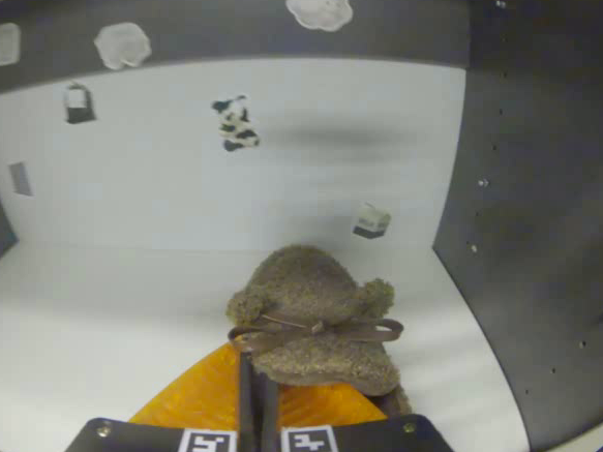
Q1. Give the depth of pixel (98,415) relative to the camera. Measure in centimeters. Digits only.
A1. 15.1

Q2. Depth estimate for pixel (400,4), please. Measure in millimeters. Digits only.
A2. 194

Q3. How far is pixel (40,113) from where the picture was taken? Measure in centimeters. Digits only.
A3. 21.6

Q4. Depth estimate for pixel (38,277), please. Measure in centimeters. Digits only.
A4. 25.7

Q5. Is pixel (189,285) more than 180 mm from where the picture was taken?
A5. yes

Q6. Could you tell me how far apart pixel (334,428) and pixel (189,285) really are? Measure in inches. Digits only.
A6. 9.3

